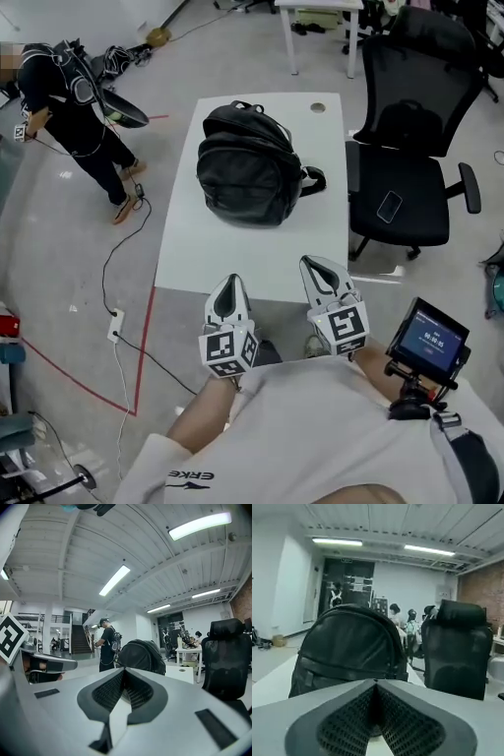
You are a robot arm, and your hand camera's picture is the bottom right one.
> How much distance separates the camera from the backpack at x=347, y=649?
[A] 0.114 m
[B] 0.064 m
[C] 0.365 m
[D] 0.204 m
[C] 0.365 m
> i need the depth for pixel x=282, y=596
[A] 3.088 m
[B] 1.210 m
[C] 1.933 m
[A] 3.088 m
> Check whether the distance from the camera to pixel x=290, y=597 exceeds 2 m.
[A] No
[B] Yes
[B] Yes
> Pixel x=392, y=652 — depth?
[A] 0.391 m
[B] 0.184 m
[A] 0.391 m
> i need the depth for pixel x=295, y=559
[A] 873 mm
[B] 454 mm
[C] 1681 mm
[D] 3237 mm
[D] 3237 mm
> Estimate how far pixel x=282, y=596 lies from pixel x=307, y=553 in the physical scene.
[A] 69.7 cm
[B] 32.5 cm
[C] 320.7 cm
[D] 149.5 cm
[D] 149.5 cm
